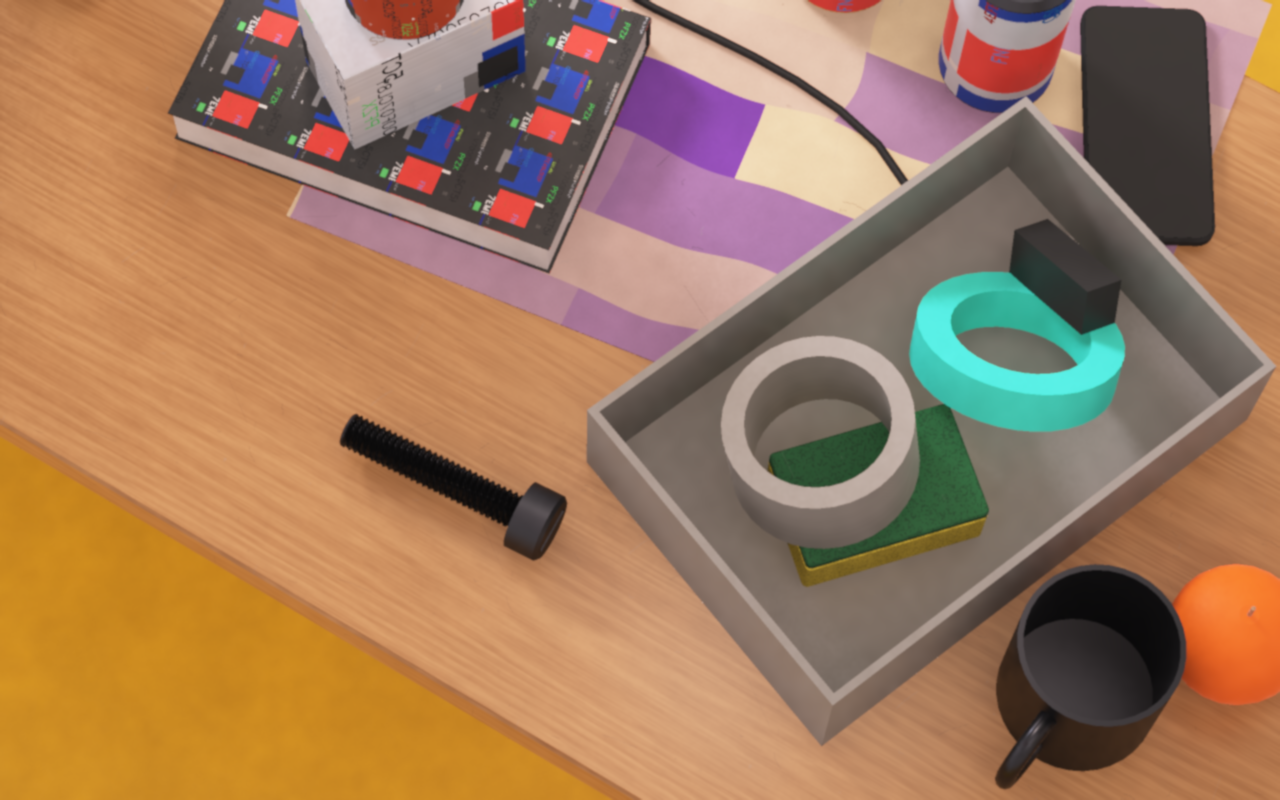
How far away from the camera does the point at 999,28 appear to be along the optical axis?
5.306 ft

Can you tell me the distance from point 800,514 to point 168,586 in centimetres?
88.6

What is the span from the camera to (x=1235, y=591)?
1.53 meters

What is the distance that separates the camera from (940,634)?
1538 mm

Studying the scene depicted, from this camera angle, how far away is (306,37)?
5.365 feet

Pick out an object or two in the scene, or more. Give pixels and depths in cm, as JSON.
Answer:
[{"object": "phone", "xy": [1150, 115], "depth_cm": 170.0}]

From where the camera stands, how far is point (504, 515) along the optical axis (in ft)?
5.20

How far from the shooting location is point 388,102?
5.341 ft

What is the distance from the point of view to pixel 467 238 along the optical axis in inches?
65.64

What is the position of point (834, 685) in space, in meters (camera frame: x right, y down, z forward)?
(0.102, 0.149, 1.575)

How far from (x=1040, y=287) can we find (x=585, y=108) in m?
0.27

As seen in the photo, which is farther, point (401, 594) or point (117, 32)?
point (117, 32)

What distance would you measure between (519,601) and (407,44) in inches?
11.82

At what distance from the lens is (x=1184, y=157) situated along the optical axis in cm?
169.0

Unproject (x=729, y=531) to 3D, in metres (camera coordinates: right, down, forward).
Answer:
(0.048, 0.070, 1.606)

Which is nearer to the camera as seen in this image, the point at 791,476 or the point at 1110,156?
the point at 791,476

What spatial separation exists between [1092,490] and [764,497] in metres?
0.20
